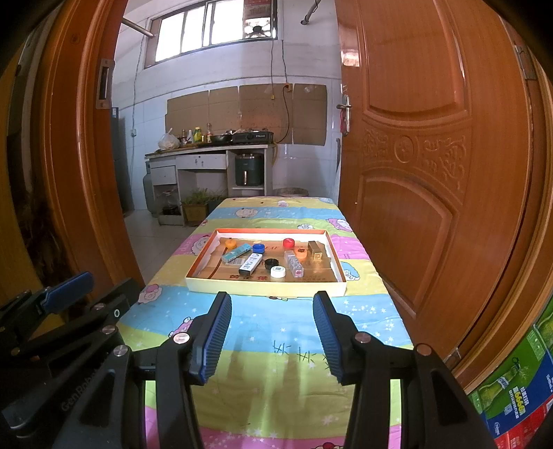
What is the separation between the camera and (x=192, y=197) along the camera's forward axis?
2.000m

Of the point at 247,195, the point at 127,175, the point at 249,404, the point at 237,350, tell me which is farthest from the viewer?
the point at 127,175

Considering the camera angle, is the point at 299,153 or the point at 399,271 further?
the point at 299,153

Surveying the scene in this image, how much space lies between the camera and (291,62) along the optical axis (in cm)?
175.4

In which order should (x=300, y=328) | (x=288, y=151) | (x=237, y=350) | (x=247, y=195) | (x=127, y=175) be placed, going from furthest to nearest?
(x=127, y=175) > (x=288, y=151) > (x=247, y=195) > (x=300, y=328) > (x=237, y=350)

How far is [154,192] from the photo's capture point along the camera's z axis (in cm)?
190.4

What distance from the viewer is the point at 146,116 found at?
2.080 m

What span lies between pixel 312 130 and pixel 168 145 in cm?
142.3

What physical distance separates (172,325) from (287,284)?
0.691ft

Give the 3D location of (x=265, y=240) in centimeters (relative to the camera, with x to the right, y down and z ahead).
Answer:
(-3.1, 4.2, 57.2)

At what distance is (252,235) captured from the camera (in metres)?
0.571

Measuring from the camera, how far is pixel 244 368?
0.234 m

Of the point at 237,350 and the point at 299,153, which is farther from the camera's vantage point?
the point at 299,153

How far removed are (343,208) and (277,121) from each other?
142.5 cm

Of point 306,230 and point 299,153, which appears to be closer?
point 306,230

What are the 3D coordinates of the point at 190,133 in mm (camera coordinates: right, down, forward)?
(-952, -1038, 2115)

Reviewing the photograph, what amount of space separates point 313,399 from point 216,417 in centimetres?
11.9

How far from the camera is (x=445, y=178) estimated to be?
1.421 feet

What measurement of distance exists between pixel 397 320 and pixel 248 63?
8.072 ft

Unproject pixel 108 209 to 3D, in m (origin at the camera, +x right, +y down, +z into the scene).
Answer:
(-0.292, -0.032, 0.290)

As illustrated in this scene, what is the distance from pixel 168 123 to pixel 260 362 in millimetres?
2643

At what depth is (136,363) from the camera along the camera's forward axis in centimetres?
5.9

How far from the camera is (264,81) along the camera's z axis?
73.24 inches
